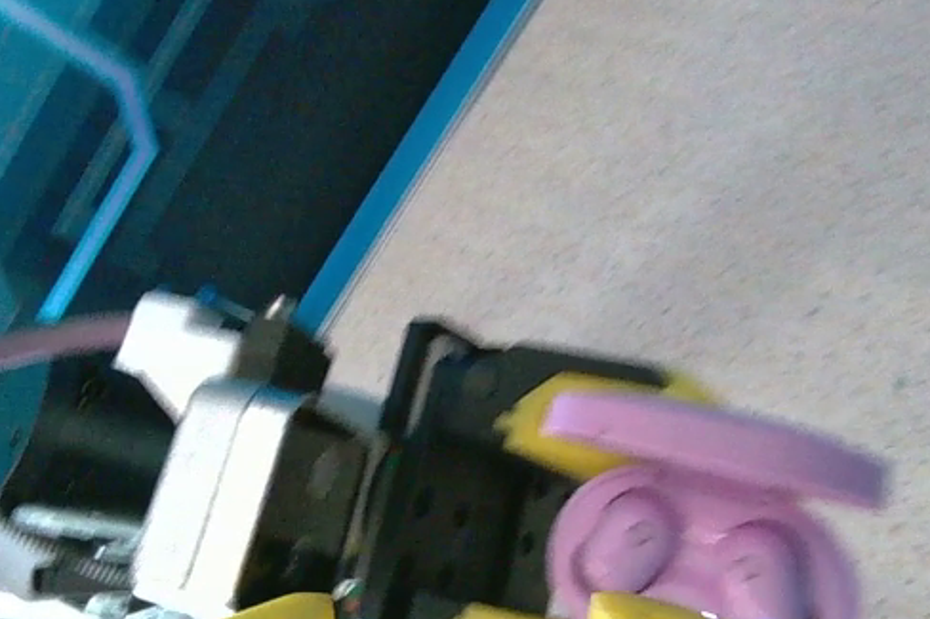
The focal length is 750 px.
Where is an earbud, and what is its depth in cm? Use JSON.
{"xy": [629, 545], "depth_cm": 14.9}
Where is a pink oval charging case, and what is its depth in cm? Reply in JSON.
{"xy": [702, 528], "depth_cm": 14.7}
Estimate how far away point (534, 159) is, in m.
0.639
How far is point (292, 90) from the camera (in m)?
0.708
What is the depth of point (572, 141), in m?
0.616
